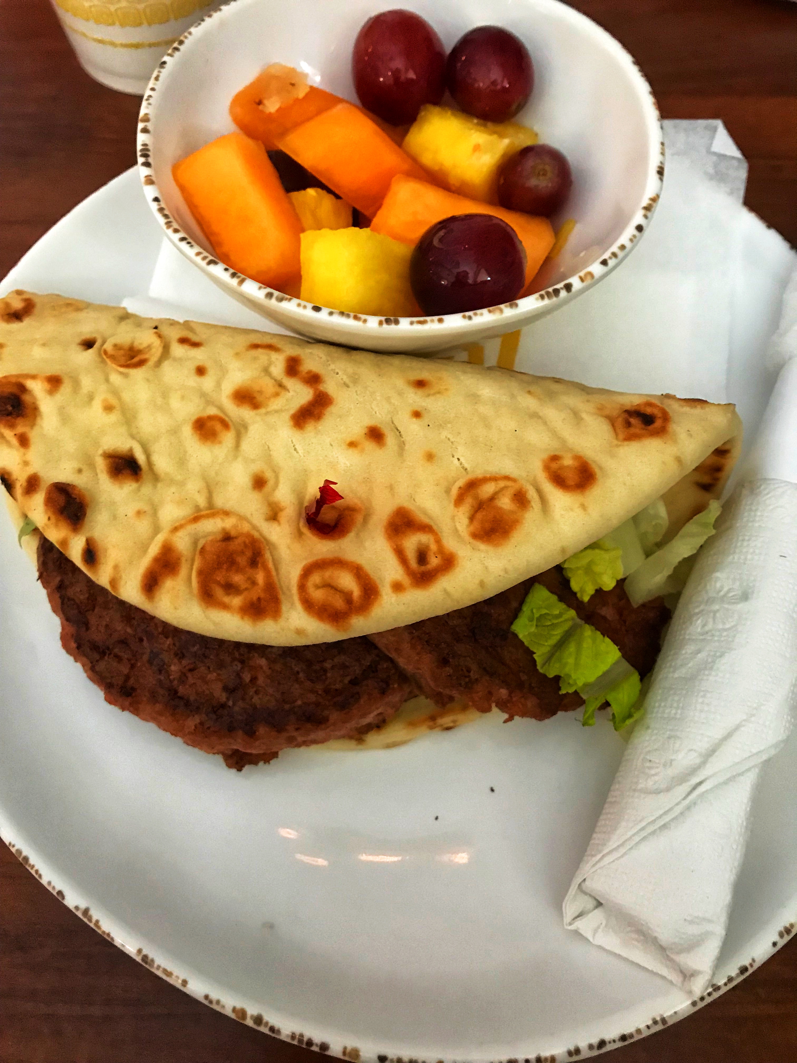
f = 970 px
[request] Is the dark red grape seen at (467, 265) more than 3.6 centimetres in width?
[reply] no
[request] wondering how long the pineapple chunk seen at (465, 150) is
(in cm) Answer in a sentence.
[reply] The real-world length of the pineapple chunk seen at (465, 150) comes to approximately 3.1 centimetres.
[request] wondering how long the cantaloupe chunk seen at (445, 204) is
(in cm) Answer in a sentence.
[reply] The estimated length of the cantaloupe chunk seen at (445, 204) is 3.8 centimetres.
